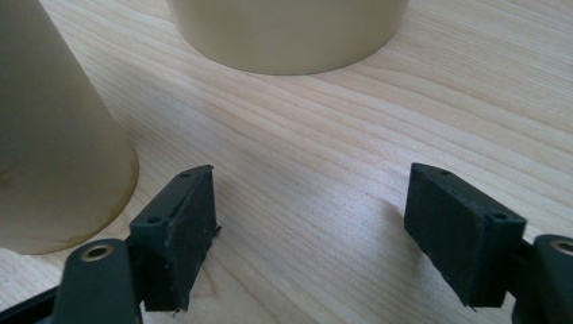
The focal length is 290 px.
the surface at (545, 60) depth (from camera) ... 14.9 cm
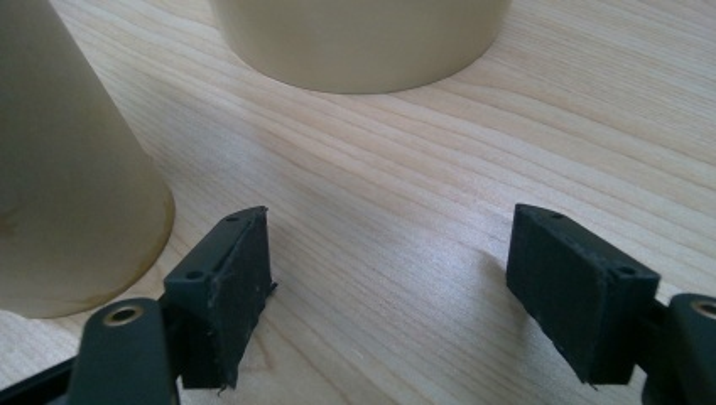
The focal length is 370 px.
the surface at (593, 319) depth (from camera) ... 6.4 cm
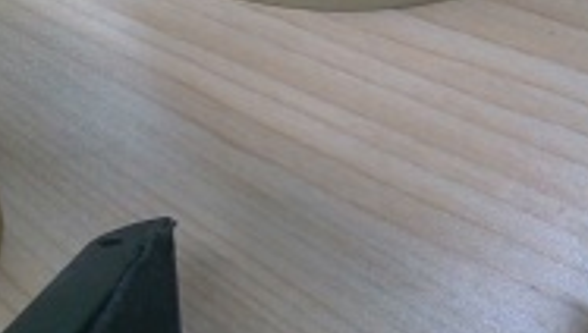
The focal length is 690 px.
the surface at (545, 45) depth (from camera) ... 13.7 cm
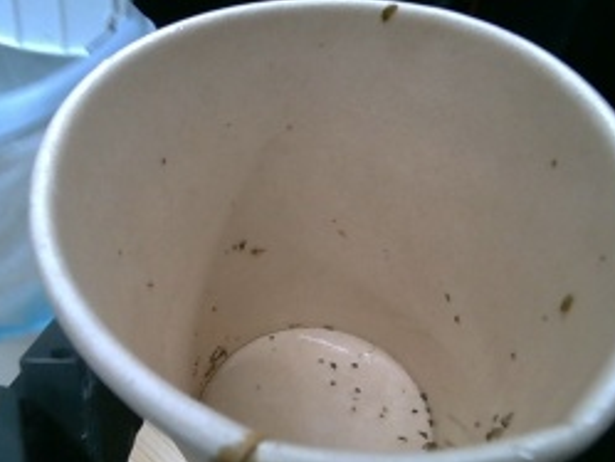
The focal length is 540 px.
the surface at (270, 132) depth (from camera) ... 11.3 cm
